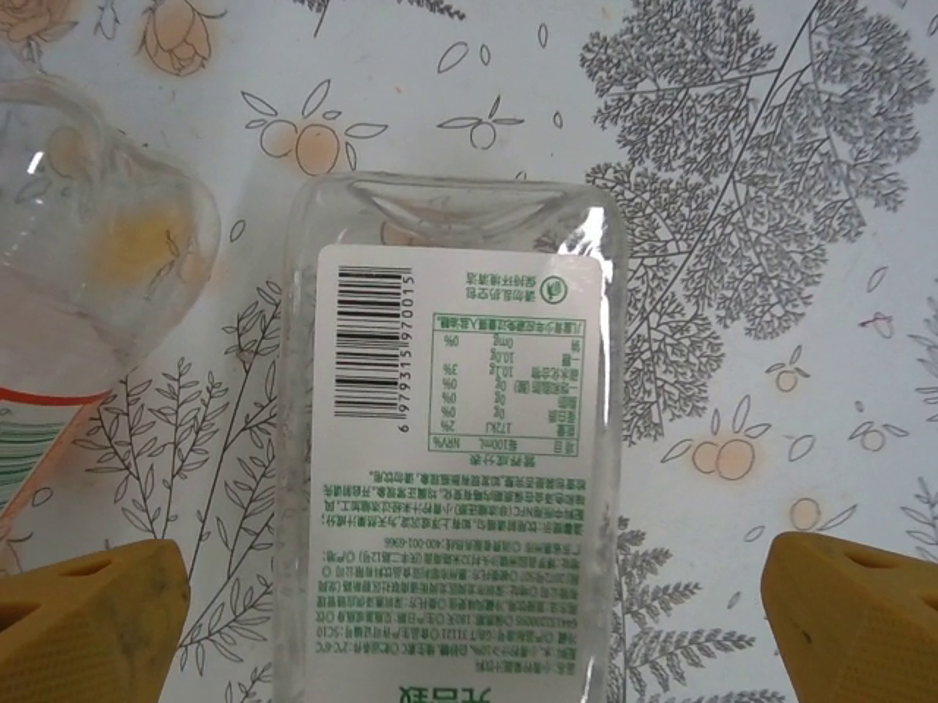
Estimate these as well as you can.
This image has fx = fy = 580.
(1) Horizontally, relative to the bottle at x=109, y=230, is the white label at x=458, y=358 left or right in the picture?
Solution: right
(2) Going by the picture alone, is the white label up or down from the bottle? One word.
Solution: down
